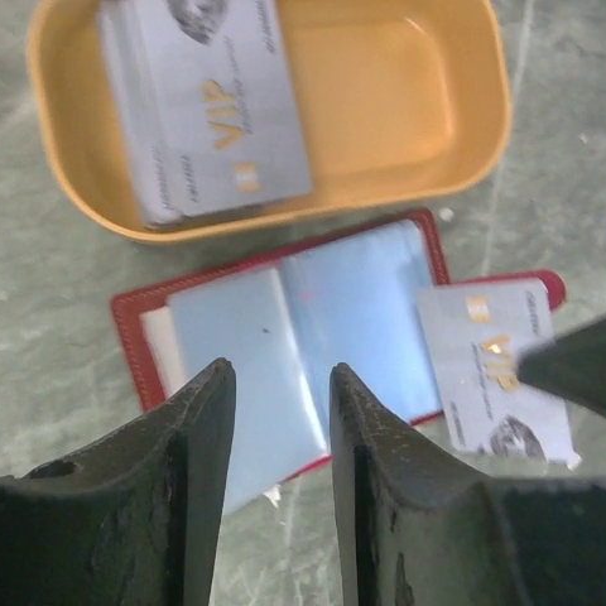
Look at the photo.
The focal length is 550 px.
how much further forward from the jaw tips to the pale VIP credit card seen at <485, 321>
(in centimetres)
5.8

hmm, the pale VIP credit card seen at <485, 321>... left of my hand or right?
right

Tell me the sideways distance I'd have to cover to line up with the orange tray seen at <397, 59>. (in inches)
right 2.0

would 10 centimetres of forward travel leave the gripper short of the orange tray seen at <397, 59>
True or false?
true

